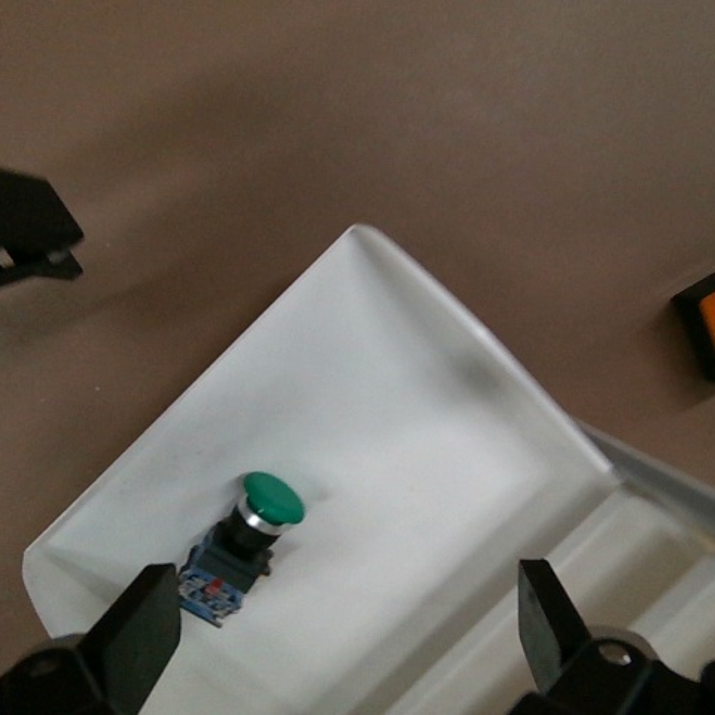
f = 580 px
<question>Please say distance from gripper finger tip until the green cap.
A. 0.105 m
B. 0.071 m
C. 0.154 m
D. 0.048 m</question>
<answer>C</answer>
